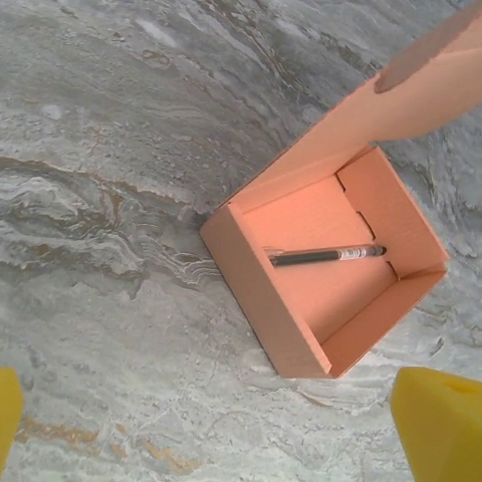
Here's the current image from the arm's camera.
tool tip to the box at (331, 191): 256 mm
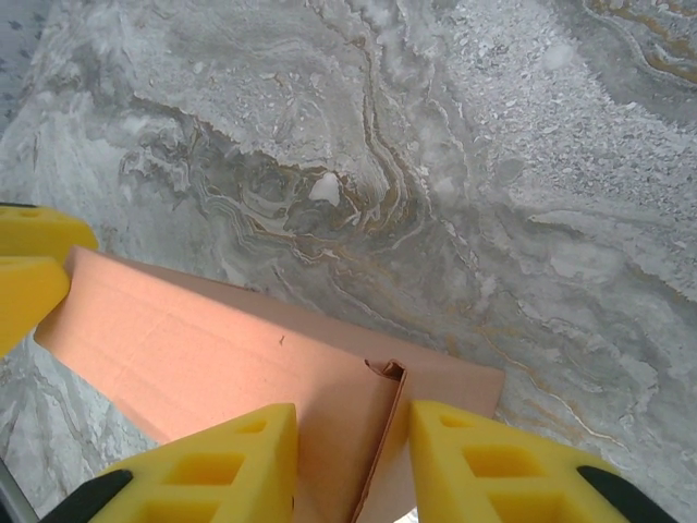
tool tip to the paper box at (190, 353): 51 mm
